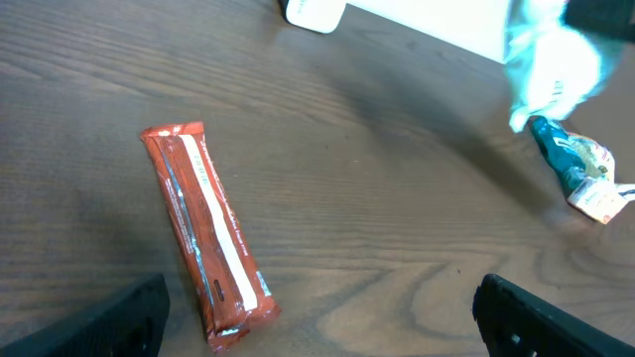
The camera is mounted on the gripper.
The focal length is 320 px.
| the packet @ column 239, row 306 camera depth | 21 cm |
| lateral correction for the packet @ column 239, row 306 | left 5 cm |
